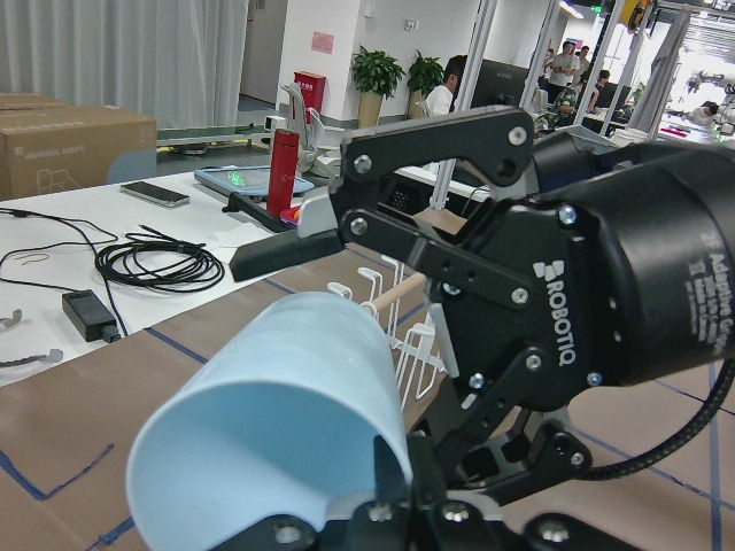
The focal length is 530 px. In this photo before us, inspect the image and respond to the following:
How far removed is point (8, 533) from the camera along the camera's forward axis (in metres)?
0.434

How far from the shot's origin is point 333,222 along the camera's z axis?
0.168 metres

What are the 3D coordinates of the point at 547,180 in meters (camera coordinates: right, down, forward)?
(0.067, -0.037, 0.202)

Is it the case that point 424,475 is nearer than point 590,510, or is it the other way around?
point 424,475

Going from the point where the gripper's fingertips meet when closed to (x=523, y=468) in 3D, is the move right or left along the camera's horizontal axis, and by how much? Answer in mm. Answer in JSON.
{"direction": "right", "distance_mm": 46}

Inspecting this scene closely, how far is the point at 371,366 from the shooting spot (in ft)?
0.531

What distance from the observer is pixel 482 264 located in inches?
6.62

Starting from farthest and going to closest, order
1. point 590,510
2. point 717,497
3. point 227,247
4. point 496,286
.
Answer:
point 227,247 > point 717,497 > point 590,510 > point 496,286

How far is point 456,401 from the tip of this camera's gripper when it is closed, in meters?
0.045

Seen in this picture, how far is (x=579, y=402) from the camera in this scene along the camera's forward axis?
77.0 cm

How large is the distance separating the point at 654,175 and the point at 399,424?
116 mm

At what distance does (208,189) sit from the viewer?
1.477 metres

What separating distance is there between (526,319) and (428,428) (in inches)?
2.45

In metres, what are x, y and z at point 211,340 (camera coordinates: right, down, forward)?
(-0.217, 0.086, 0.729)

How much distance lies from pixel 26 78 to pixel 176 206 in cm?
262.6

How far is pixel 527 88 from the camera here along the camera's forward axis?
1.822m

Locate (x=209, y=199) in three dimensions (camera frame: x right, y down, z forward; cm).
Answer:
(-42.8, -20.9, 141.8)

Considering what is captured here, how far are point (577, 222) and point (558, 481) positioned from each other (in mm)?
101

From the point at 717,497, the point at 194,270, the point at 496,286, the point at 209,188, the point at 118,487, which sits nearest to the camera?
the point at 496,286

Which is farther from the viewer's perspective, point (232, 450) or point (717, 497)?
point (717, 497)

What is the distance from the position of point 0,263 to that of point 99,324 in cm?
30.3

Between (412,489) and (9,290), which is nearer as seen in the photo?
(412,489)

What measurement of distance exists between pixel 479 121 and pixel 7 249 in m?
1.084

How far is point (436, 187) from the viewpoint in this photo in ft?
4.643

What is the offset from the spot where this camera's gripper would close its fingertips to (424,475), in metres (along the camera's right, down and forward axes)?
(0.001, -0.008, -0.028)

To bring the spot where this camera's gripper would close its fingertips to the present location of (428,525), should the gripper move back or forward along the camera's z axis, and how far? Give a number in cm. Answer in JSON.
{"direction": "back", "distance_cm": 4.9}

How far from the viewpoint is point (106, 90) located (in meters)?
3.623
